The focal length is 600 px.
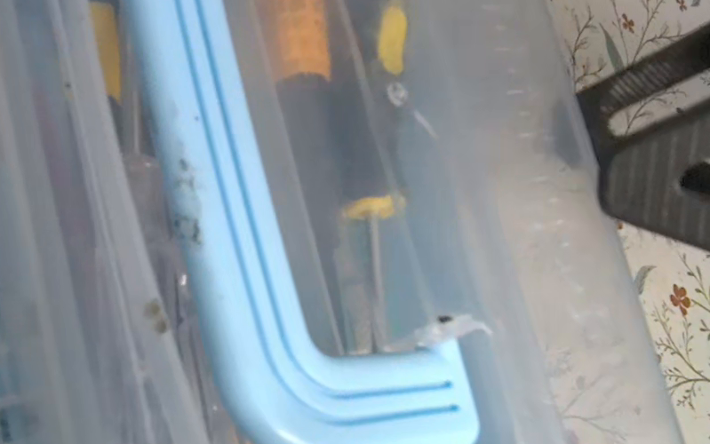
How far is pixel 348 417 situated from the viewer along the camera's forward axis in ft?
0.329

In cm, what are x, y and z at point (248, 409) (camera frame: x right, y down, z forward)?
(-1.7, 2.8, 8.9)

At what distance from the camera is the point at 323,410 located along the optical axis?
97 millimetres

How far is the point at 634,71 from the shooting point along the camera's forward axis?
190 mm

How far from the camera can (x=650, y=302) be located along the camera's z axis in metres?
0.393

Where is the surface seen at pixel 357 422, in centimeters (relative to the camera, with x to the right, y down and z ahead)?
(0.0, 3.3, 10.2)

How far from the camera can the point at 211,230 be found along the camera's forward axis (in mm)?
94

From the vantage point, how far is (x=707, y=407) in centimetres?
39.4

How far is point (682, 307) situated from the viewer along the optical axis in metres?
0.409

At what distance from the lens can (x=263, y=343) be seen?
0.094 metres
